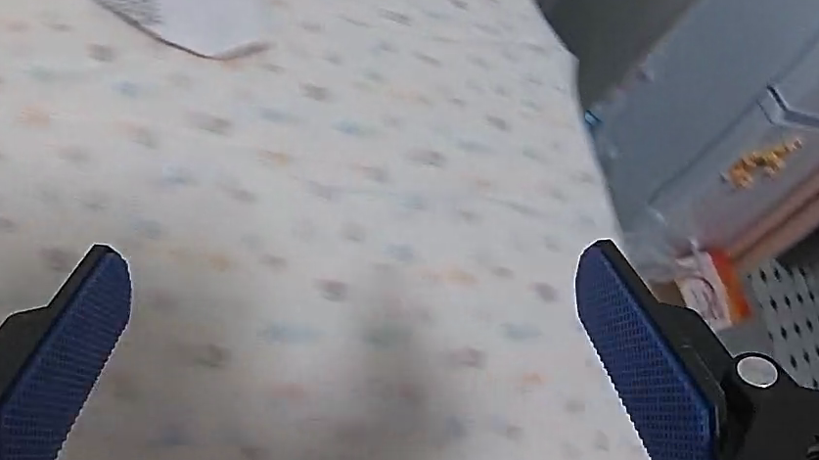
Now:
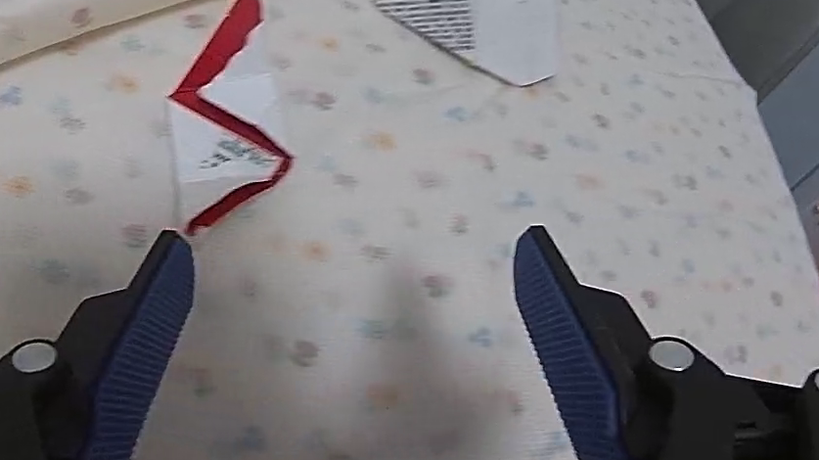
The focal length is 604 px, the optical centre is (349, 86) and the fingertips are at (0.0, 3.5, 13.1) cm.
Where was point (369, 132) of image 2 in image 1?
[26, 109]
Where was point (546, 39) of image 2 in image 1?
[243, 8]
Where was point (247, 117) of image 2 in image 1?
out of view
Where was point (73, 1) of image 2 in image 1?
out of view
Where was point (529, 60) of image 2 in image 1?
[222, 30]
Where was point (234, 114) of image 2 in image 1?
out of view
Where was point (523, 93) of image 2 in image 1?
[221, 65]
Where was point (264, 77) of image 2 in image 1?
out of view
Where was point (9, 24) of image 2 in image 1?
out of view
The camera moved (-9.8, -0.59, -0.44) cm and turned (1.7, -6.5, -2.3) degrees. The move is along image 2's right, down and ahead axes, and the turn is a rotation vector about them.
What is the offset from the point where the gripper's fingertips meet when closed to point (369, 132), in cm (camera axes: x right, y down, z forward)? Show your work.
Match in image 1: (26, 109)
Lens distortion: too large to triangulate
Depth by eye ≈ 20.6 cm
Right of the camera = (x - centre x) × depth / focal length = (369 - 349) × 20.6 / 604 = 0.7 cm
Down from the camera = (y - centre y) × depth / focal length = (132 - 86) × 20.6 / 604 = 1.6 cm
From the fingertips = (right, down, depth) - fingertips = (0.7, 1.6, 20.6) - (0.0, 3.5, 13.1) = (0.7, -1.9, 7.5) cm
If I closed now, would that point be between the fingertips? no
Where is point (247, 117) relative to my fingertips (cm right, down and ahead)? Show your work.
Match in image 1: out of view, so can't triangulate
Depth by eye ≈ 18.2 cm
Right of the camera = (x - centre x) × depth / focal length = (247 - 349) × 18.2 / 604 = -3.1 cm
Down from the camera = (y - centre y) × depth / focal length = (117 - 86) × 18.2 / 604 = 0.9 cm
From the fingertips = (right, down, depth) - fingertips = (-3.1, 0.9, 18.2) - (0.0, 3.5, 13.1) = (-3.1, -2.6, 5.1) cm
If I closed now, would that point be between the fingertips? no
